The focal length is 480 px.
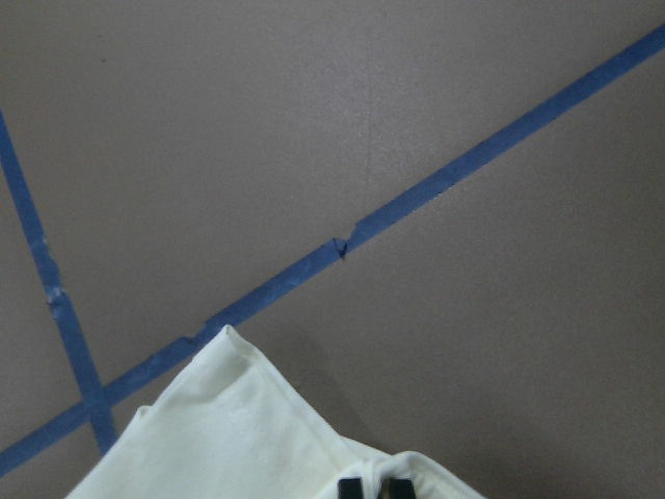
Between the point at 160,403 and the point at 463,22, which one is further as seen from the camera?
the point at 463,22

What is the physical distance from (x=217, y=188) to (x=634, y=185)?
18.4 centimetres

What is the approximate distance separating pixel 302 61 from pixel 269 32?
3.1 cm

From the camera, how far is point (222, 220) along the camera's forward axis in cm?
22.8

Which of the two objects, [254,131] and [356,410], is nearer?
[356,410]

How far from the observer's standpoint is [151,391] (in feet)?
0.670

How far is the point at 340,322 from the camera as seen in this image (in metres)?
0.199

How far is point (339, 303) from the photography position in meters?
0.202

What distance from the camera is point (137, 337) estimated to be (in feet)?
0.706

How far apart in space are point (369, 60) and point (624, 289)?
159 millimetres

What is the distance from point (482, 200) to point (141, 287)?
15.9 centimetres

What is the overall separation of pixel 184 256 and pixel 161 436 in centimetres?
7.9

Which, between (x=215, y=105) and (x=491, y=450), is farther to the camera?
(x=215, y=105)

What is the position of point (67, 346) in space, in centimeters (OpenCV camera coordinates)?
(-12.3, 4.5, 22.0)

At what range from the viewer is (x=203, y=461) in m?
0.187

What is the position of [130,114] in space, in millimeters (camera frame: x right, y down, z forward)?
(-112, -74, 265)

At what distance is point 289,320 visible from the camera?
0.203m

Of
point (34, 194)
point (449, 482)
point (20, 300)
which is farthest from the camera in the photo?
point (34, 194)

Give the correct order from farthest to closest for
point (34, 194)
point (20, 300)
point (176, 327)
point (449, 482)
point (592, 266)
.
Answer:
point (34, 194)
point (20, 300)
point (176, 327)
point (592, 266)
point (449, 482)

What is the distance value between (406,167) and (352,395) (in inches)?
4.05

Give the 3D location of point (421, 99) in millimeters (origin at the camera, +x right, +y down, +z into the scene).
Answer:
(42, -72, 232)

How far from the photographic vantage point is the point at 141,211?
240mm

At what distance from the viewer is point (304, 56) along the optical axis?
25.6cm
